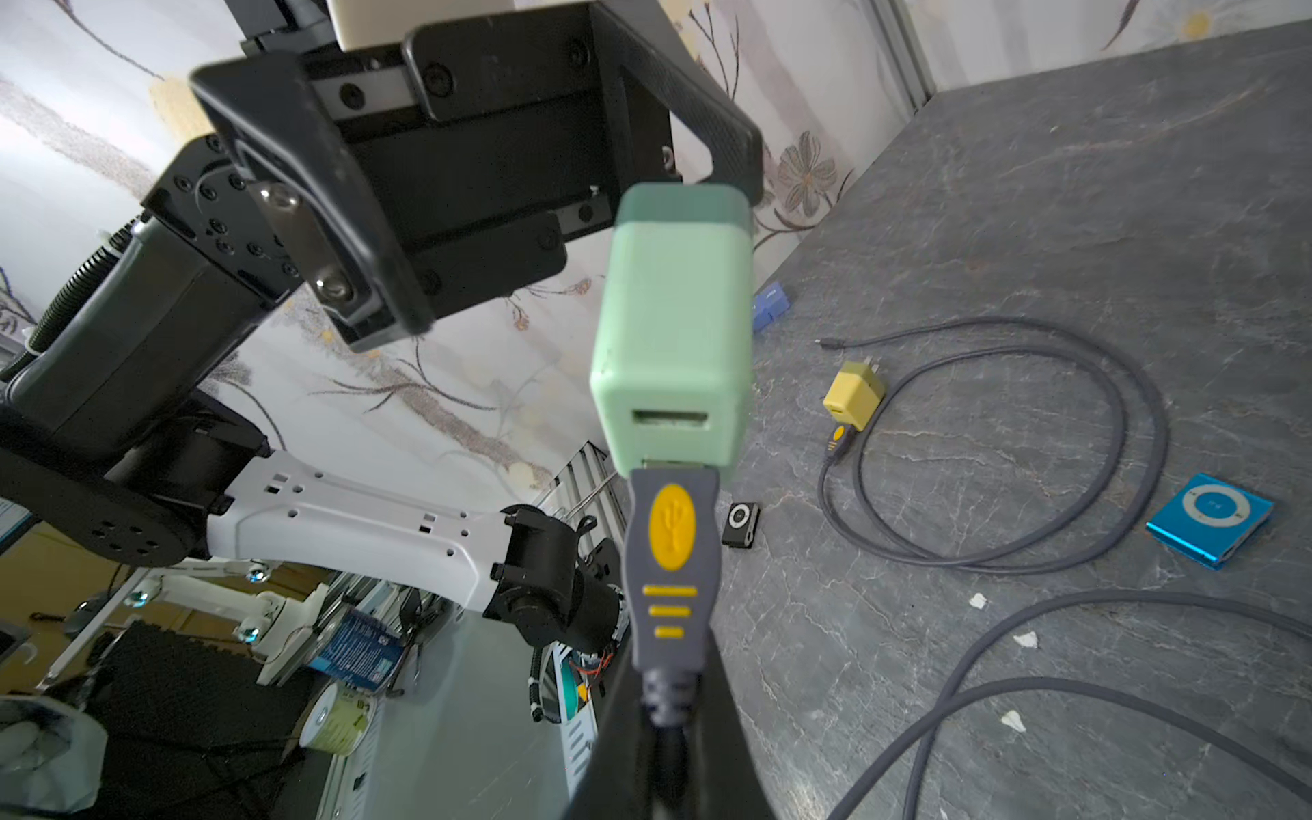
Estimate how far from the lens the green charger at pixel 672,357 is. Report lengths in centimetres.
It's about 6.7 cm away.

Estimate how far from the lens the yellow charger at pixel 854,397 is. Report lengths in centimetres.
It's about 40.3 cm away.

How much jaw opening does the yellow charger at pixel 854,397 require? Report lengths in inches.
Around 1.8 in, I'd say.

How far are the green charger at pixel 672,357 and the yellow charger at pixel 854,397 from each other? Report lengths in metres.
Approximately 0.373 m.

